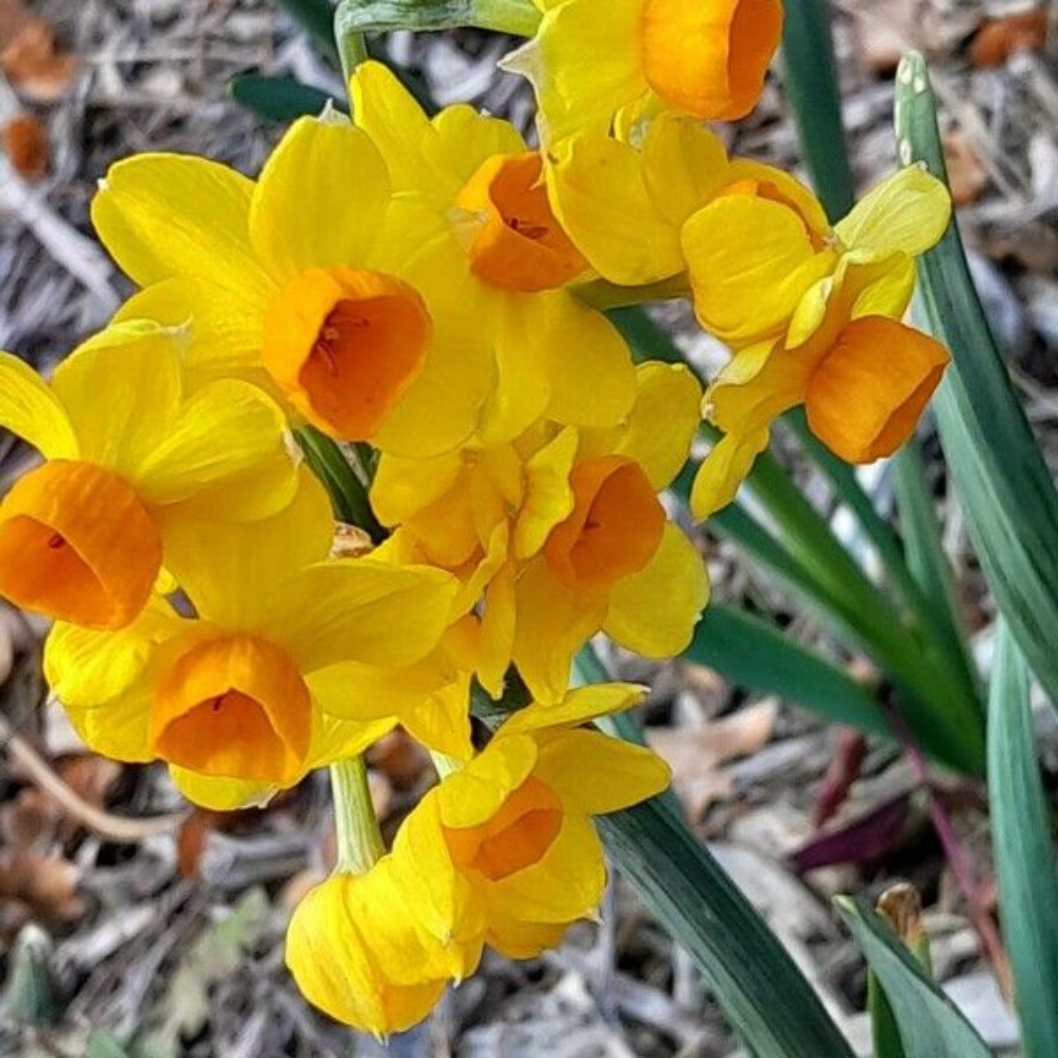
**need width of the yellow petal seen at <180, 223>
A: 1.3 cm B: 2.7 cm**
A

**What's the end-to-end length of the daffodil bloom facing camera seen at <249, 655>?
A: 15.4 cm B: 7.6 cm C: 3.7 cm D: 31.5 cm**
C

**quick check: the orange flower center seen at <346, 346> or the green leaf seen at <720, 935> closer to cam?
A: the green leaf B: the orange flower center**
B

